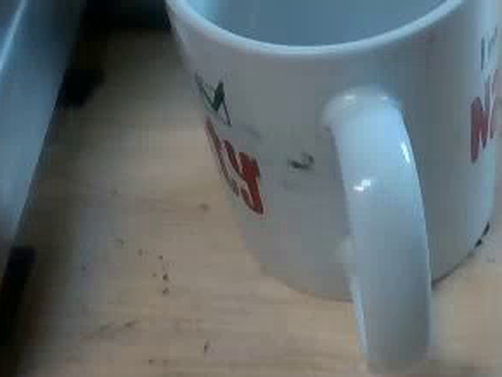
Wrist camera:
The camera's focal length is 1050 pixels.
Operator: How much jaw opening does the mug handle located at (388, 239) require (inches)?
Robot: ~0.6 inches
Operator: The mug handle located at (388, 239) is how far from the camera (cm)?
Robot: ~23.2 centimetres
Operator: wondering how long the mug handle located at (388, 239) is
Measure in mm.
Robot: ~68 millimetres
